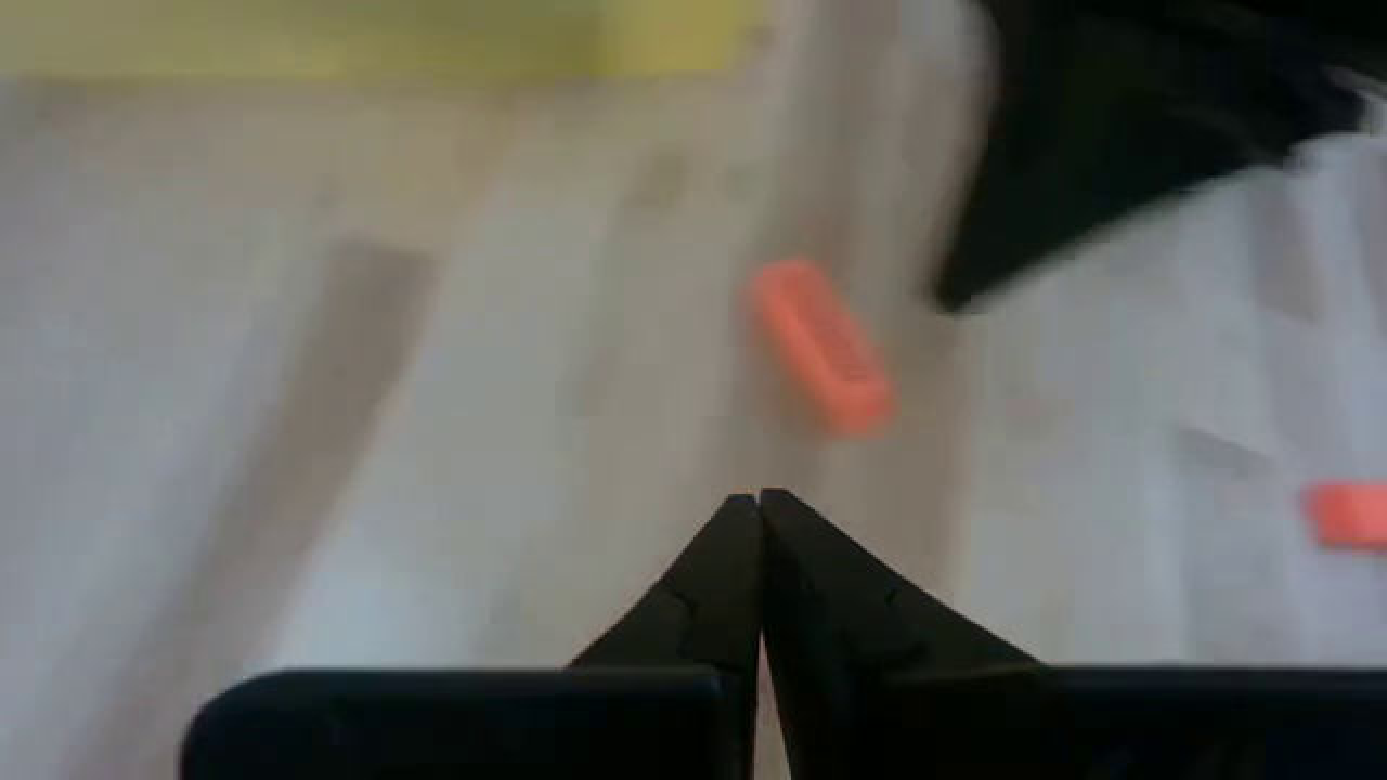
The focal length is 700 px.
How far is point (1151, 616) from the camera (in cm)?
23.2
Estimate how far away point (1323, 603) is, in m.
0.25
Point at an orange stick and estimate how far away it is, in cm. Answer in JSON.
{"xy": [820, 343], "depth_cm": 23.3}
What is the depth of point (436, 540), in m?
0.18
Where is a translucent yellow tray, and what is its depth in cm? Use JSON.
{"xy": [243, 40], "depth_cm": 20.5}
